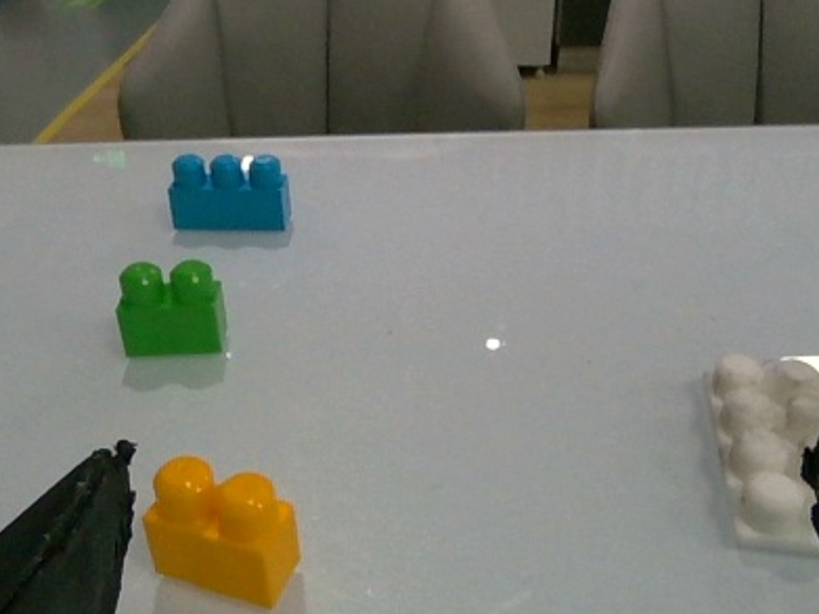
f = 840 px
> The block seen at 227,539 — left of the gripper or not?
yep
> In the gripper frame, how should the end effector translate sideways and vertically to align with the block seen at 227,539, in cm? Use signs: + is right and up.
(-7.3, -22.3)
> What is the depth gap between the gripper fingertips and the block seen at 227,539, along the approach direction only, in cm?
18.1
